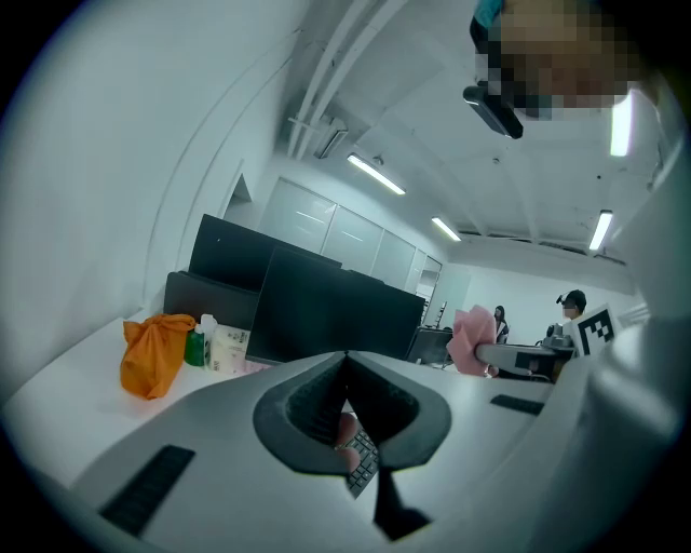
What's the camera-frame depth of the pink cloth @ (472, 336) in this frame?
0.19 m
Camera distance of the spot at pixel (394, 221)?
3.67 m
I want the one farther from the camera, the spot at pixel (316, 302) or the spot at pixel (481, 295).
The spot at pixel (481, 295)
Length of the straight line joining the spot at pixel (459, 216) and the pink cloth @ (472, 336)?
4.99 m
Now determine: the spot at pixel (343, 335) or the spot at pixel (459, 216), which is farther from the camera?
The spot at pixel (459, 216)
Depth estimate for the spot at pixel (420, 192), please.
3.52 m
